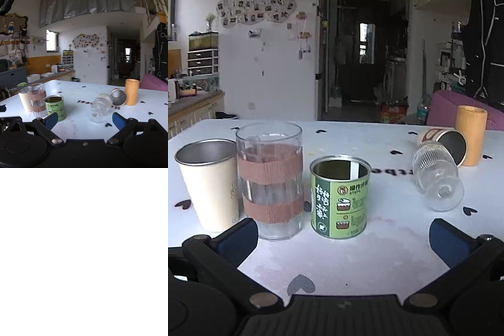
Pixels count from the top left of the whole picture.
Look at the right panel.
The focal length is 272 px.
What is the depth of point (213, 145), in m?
0.33
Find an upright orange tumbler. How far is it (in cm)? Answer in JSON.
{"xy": [471, 135], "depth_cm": 51.5}
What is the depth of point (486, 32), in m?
1.06
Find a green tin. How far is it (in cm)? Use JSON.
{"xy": [339, 197], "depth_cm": 29.9}
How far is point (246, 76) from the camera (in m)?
2.72
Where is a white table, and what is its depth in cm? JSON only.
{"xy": [380, 248], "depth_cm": 30.8}
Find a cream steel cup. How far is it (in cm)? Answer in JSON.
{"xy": [209, 183], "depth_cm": 27.9}
